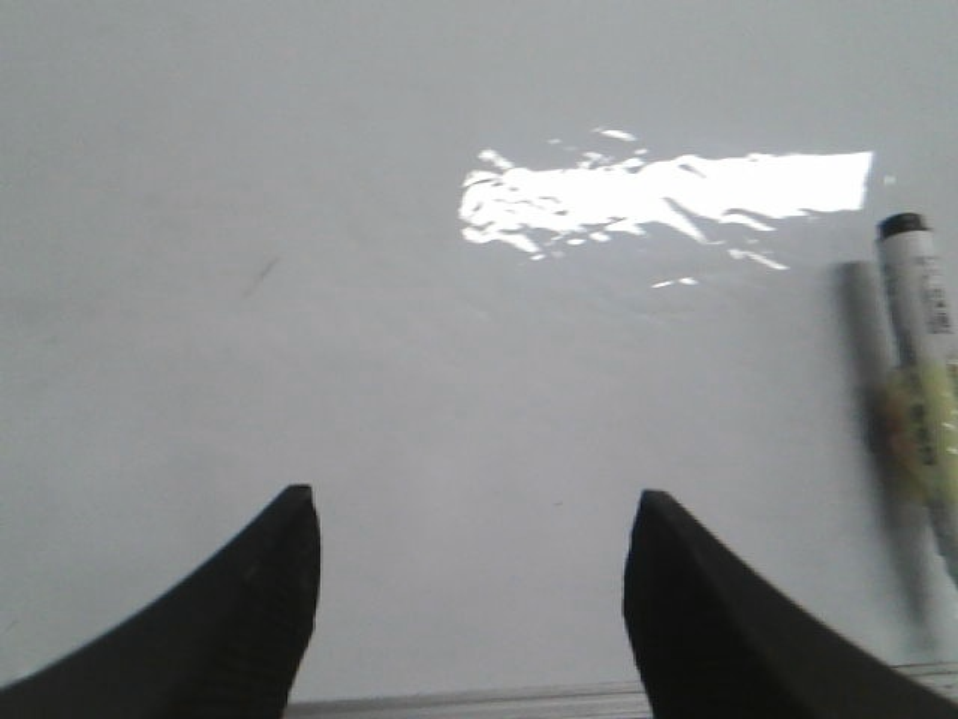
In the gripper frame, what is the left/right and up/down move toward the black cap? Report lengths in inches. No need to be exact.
right 6 in and up 1 in

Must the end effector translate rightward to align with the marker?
yes

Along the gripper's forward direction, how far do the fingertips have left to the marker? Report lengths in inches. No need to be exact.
5 in

